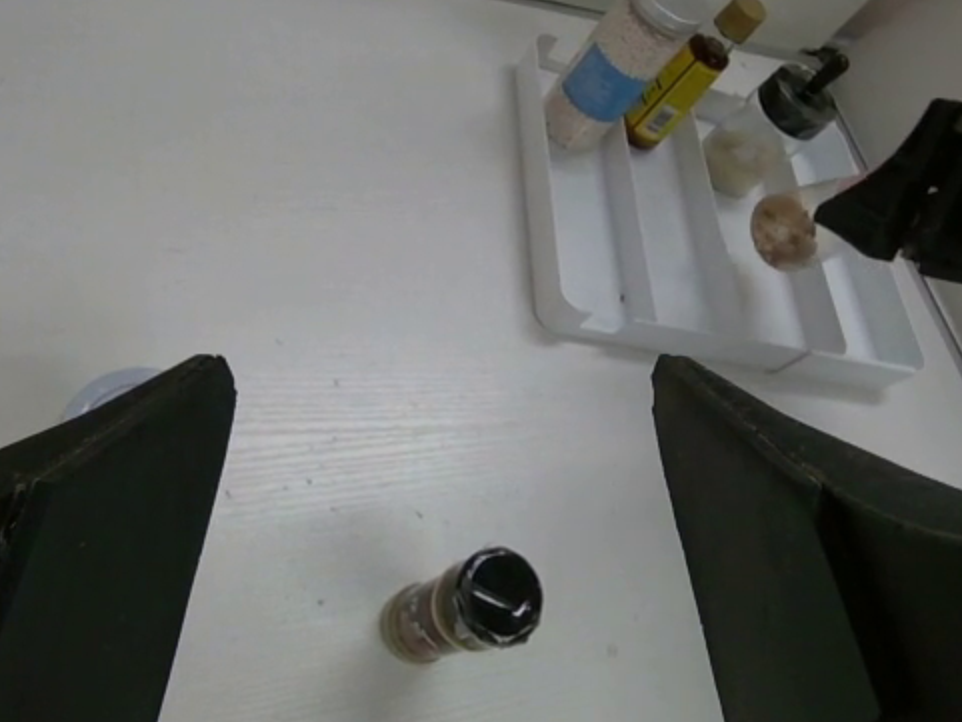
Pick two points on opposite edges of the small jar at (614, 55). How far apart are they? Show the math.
Physical size ≈ 5.4 cm
Edges: (590, 35), (647, 83)
Size in the image = √((647 - 590)² + (83 - 35)²) = 75 px
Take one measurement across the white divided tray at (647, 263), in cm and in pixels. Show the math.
Physical size ≈ 36.3 cm
Edges: (525, 169), (902, 379)
Size in the image = √((902 - 525)² + (379 - 169)²) = 432 px
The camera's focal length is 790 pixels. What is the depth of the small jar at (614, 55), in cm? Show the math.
Depth = focal length × physical size / size in the image = 790 × 5.4 / 75 = 56.9 cm
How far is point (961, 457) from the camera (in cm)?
67.9
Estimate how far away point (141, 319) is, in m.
0.43
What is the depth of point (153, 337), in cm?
42.9
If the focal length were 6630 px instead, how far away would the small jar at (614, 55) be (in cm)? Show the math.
Depth = focal length × physical size / size in the image = 6630 × 5.4 / 75 = 477.4 cm
